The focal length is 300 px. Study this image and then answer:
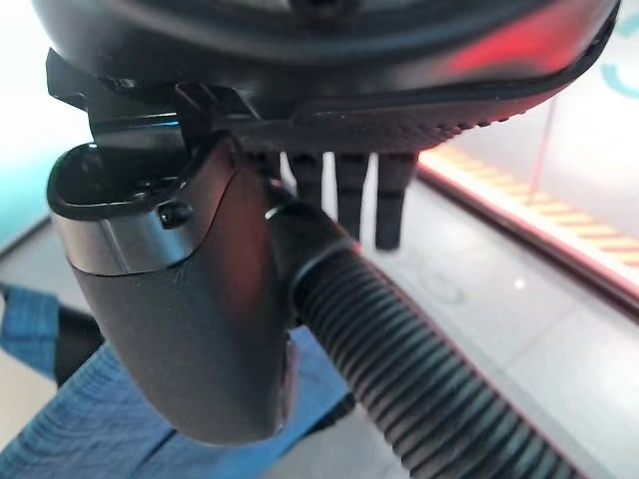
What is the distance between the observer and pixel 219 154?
0.199 feet

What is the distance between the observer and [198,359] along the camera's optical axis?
6.5 centimetres

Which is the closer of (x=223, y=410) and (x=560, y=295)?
(x=223, y=410)

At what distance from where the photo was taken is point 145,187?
0.061 m

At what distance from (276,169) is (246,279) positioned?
5.5cm

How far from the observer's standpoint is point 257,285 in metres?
0.069

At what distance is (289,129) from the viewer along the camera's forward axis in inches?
2.74

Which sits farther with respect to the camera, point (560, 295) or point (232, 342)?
point (560, 295)

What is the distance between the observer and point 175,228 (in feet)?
0.174

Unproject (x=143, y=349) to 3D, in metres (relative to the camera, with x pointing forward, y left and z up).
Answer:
(0.062, 0.036, -0.020)

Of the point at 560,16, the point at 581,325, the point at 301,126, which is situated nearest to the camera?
the point at 560,16

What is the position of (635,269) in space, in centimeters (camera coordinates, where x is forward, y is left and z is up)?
(63.3, -67.2, -4.3)

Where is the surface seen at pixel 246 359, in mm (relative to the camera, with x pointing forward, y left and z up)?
(70, 17, -25)

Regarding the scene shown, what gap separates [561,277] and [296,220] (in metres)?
0.894

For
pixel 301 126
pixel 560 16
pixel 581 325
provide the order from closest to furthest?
pixel 560 16, pixel 301 126, pixel 581 325

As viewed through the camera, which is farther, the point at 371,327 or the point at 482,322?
the point at 482,322

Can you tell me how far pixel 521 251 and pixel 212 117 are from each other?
36.95 inches

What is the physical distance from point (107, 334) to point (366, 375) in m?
0.054

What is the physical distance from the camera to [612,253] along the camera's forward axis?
2.165 ft

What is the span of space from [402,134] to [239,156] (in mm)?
38

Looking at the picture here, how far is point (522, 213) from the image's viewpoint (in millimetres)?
795

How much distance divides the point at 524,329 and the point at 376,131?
0.825 meters

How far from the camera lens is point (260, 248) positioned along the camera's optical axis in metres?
0.070
